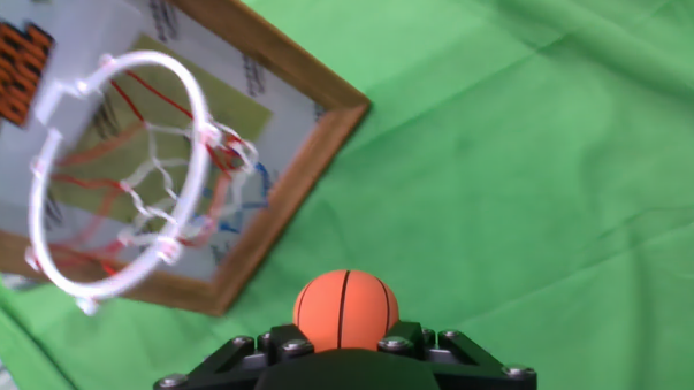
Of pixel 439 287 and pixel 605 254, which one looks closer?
pixel 605 254

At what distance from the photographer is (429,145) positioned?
46.6 cm

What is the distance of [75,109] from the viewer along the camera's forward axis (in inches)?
13.78

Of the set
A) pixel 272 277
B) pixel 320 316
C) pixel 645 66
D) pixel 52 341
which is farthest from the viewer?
pixel 52 341

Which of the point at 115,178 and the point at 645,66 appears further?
the point at 645,66

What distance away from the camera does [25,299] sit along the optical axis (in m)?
0.597

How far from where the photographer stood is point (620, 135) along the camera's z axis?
0.418 metres

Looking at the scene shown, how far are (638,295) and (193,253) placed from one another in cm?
37.5

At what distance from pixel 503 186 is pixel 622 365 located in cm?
16.7

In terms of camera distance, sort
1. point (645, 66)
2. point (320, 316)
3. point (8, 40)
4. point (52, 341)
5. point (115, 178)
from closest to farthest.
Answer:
point (320, 316) < point (8, 40) < point (115, 178) < point (645, 66) < point (52, 341)

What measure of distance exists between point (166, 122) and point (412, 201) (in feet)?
0.715

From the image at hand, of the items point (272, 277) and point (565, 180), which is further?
point (272, 277)

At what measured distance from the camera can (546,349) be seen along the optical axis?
0.431 meters

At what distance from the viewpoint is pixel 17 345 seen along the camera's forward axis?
1.942 ft

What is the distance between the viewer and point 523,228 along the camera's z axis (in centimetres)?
43.9

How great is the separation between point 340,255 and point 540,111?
0.219m

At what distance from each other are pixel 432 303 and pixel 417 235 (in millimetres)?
61

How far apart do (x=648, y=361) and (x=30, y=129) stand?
48.1 centimetres

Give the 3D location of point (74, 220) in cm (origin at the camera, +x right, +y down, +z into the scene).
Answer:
(-20.1, 1.9, 38.9)

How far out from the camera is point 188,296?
0.485 meters

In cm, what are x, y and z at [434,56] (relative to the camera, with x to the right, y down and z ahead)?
(7.9, -12.5, 46.8)

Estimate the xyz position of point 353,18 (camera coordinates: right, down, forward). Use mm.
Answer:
(7, -167, 493)

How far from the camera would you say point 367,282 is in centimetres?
16.6
